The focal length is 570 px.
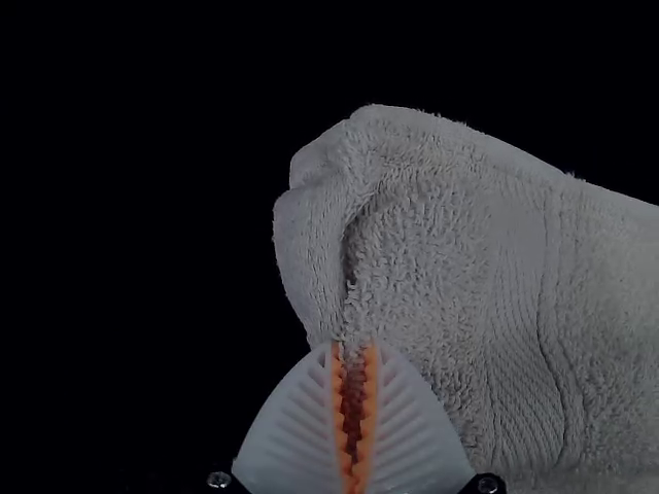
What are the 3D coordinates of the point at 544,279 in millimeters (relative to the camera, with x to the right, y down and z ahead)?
(54, 7, 160)

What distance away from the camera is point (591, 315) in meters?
0.16

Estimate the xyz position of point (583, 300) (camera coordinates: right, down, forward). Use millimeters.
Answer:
(68, 13, 160)

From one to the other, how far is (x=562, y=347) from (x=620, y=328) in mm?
22

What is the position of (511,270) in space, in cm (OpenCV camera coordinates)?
(4.4, 0.4, 15.9)

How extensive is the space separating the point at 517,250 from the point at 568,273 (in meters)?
0.02

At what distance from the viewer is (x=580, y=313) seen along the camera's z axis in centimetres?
16.0

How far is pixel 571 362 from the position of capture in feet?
0.52

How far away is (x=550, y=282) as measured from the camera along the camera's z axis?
0.16 m

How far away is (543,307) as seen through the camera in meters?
0.16

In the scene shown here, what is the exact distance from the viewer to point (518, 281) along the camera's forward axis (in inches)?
6.26

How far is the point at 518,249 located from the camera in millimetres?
160

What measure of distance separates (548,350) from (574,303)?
17 mm

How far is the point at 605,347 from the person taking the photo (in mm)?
159

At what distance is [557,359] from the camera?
157 millimetres
